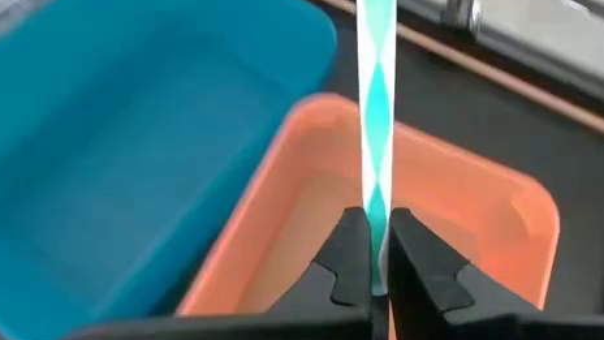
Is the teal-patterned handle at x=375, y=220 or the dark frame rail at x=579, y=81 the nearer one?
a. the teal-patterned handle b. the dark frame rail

a

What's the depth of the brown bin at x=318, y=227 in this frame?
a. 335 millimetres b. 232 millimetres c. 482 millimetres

b

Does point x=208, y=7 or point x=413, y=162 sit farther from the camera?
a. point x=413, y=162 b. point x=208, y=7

b

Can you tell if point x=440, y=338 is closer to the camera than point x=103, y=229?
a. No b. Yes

b

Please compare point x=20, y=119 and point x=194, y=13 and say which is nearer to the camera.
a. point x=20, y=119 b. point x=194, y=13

a

